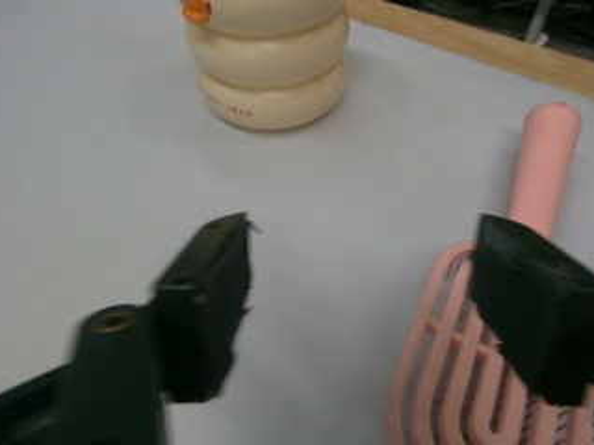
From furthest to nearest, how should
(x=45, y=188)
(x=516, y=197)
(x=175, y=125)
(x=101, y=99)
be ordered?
(x=101, y=99), (x=175, y=125), (x=45, y=188), (x=516, y=197)

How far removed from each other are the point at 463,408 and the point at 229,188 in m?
0.17

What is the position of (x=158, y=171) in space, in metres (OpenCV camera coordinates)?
(-0.085, -0.032, 0.254)

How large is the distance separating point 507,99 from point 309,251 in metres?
0.20

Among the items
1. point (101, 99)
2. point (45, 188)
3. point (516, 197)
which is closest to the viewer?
point (516, 197)

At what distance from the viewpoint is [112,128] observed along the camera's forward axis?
283 millimetres

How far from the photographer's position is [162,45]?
1.152 ft

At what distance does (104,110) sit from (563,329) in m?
0.31

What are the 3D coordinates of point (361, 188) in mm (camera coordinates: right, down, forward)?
(38, -20, 237)

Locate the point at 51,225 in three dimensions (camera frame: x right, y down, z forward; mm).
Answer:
(-136, 1, 231)

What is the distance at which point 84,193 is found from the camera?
24.5 centimetres

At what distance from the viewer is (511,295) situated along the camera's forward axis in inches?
3.09

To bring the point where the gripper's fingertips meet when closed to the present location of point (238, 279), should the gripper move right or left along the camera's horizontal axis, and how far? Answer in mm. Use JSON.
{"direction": "left", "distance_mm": 27}

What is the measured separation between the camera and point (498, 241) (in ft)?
0.28

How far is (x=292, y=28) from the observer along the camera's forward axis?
0.710ft

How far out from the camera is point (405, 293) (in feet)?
0.63

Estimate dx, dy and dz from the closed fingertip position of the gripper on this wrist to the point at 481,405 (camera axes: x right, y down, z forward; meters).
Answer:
(0.046, 0.054, 0.018)

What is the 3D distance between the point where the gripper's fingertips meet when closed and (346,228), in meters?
0.11

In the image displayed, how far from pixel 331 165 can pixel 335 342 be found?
0.11 m

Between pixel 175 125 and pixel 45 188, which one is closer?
pixel 45 188

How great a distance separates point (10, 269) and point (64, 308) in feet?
0.14

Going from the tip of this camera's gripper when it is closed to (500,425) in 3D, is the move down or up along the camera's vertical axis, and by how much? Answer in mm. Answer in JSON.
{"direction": "down", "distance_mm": 60}

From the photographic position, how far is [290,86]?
0.24m

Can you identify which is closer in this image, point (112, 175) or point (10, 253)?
point (10, 253)

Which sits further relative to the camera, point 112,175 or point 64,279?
point 112,175

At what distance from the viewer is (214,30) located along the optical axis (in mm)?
221

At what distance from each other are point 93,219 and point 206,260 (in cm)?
18.6
